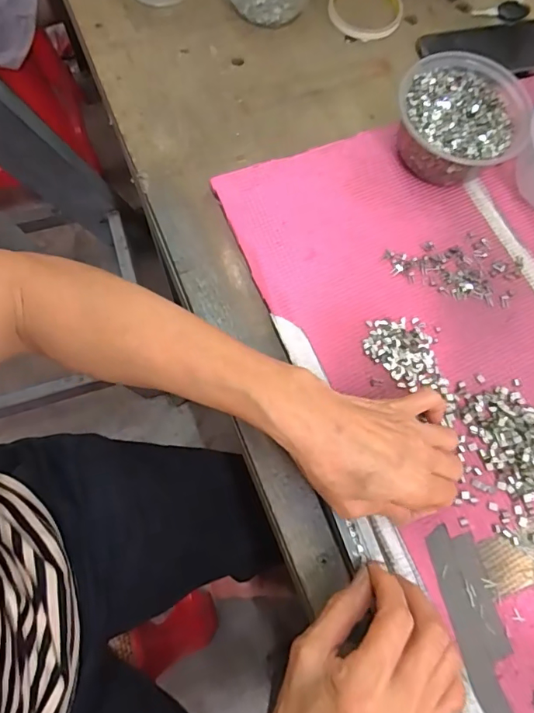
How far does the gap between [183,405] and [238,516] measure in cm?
51.5

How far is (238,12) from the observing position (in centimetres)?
48.9

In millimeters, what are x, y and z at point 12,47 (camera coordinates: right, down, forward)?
(-435, -528, 785)

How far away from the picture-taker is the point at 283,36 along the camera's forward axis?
1.586ft

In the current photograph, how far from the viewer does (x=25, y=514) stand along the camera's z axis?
425 millimetres

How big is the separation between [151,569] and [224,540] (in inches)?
3.41

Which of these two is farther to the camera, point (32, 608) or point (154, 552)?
point (154, 552)

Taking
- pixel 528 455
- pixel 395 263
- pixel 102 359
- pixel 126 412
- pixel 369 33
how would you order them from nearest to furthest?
pixel 102 359 → pixel 528 455 → pixel 395 263 → pixel 369 33 → pixel 126 412

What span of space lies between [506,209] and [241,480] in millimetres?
423

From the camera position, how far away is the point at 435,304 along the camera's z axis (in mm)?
403

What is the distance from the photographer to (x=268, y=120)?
17.87 inches

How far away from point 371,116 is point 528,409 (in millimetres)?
318

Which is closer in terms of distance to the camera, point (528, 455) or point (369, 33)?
point (528, 455)

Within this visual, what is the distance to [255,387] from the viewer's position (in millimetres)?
290

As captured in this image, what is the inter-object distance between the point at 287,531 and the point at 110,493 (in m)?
0.275

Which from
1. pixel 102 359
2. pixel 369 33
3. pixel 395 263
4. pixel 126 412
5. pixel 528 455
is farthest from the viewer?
pixel 126 412

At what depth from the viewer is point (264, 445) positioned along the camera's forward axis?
1.233ft

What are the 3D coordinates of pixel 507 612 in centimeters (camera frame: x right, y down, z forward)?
(16.8, 17.8, 34.2)

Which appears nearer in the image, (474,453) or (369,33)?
(474,453)

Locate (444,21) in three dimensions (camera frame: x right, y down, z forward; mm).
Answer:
(201, -381, 517)

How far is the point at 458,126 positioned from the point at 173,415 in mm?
834

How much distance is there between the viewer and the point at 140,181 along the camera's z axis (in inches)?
16.86

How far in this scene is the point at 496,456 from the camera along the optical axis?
367 millimetres
